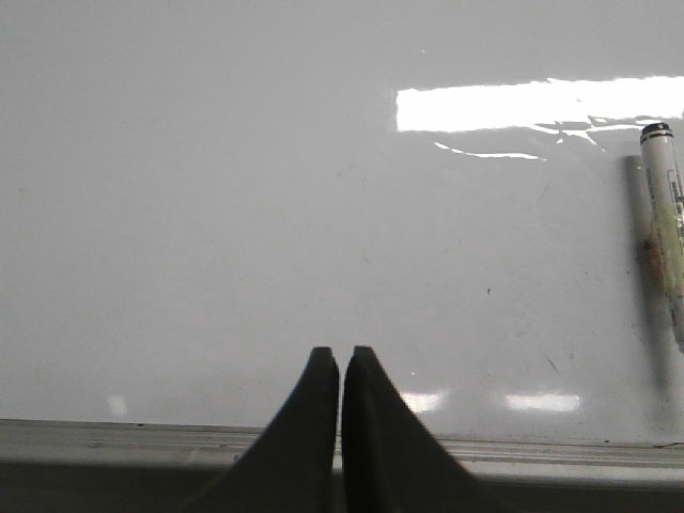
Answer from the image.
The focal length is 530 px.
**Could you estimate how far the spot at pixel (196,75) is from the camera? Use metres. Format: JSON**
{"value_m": 0.31}

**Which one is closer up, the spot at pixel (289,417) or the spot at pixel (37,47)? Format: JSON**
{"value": "spot at pixel (289,417)"}

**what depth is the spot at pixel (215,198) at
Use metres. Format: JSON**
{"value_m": 0.29}

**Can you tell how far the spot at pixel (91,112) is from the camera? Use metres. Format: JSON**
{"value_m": 0.31}

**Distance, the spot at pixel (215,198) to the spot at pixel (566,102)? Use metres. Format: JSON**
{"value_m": 0.21}

